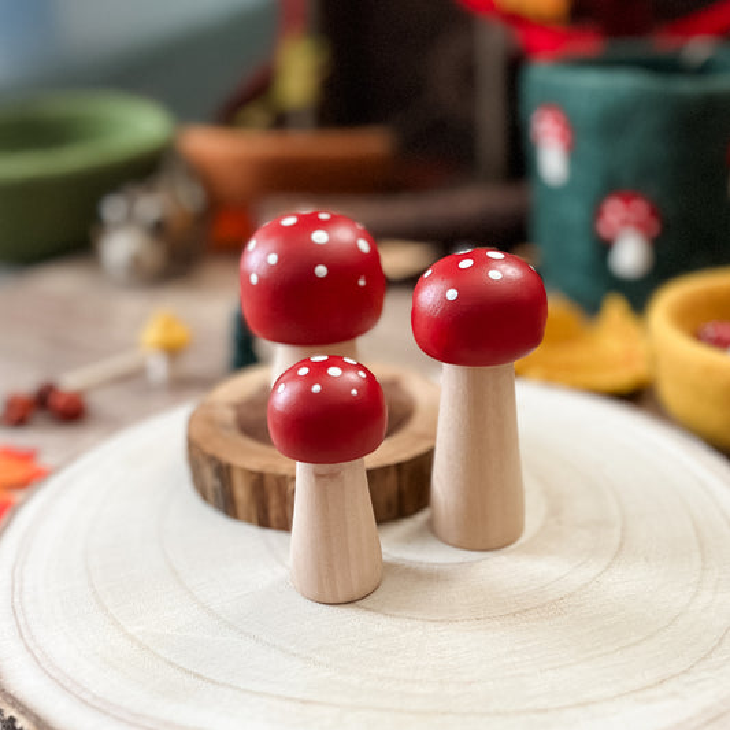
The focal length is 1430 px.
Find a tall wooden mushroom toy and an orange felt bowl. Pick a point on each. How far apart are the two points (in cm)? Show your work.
Tall wooden mushroom toy: pixel (477, 388), depth ≈ 44.8 cm
Orange felt bowl: pixel (286, 160), depth ≈ 90.5 cm
Gap across the image ≈ 16.0 cm
Depth gap = 90.5 - 44.8 = 45.7 cm
Distance = sqrt(gap across the image^2 + depth gap^2) = sqrt(16.0^2 + 45.7^2) = 48.4 cm
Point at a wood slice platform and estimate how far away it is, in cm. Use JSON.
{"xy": [270, 474], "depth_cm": 47.5}
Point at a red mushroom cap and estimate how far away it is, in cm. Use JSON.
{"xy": [311, 280], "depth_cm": 46.1}
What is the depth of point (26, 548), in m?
0.48
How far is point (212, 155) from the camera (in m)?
0.92
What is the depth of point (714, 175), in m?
0.69
